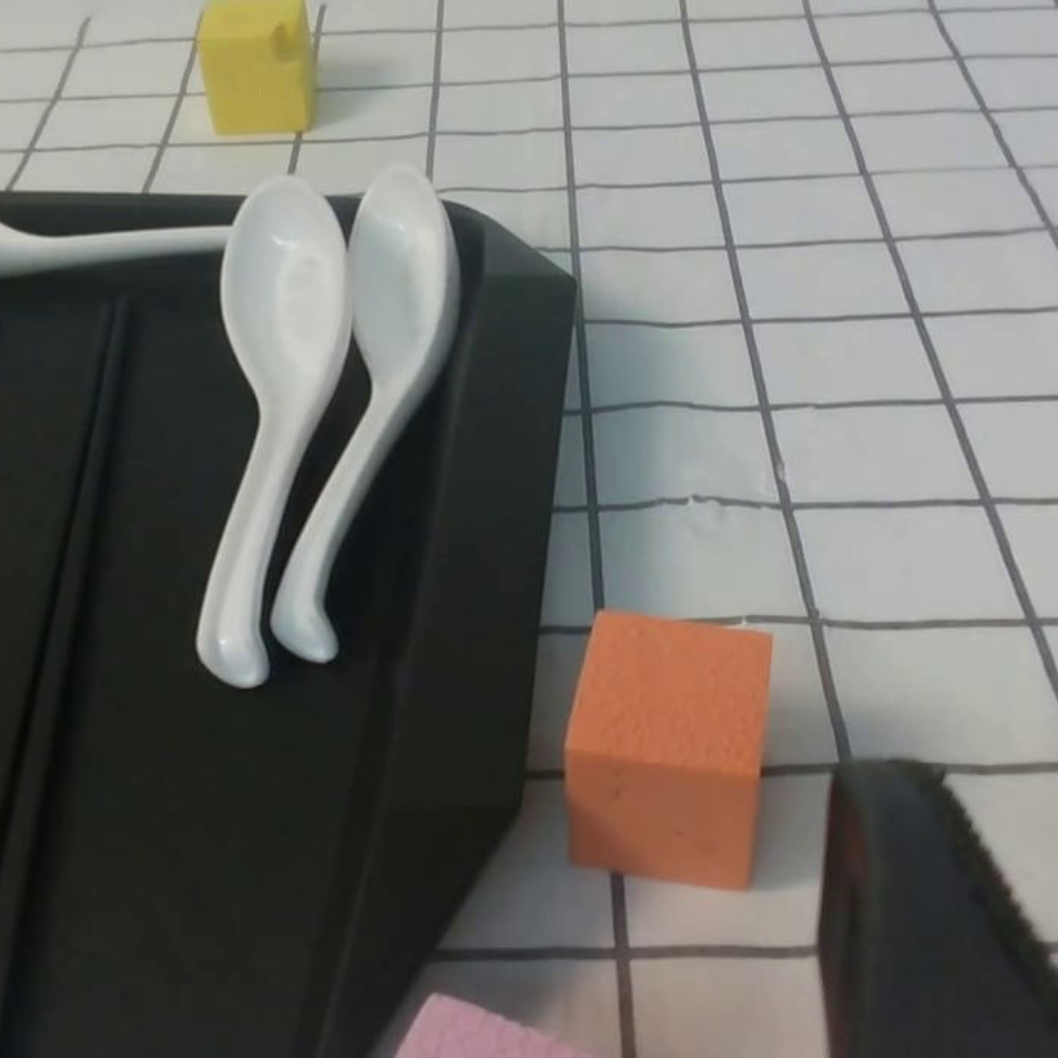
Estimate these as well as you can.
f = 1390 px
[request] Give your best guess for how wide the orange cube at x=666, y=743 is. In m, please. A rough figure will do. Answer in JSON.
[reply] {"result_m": 0.04}
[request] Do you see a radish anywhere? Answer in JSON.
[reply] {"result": false}
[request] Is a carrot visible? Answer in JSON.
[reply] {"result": false}
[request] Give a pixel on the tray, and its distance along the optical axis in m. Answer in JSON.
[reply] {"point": [465, 566], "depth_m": 0.30}
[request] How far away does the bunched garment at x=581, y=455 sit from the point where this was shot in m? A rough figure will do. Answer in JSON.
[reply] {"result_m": null}
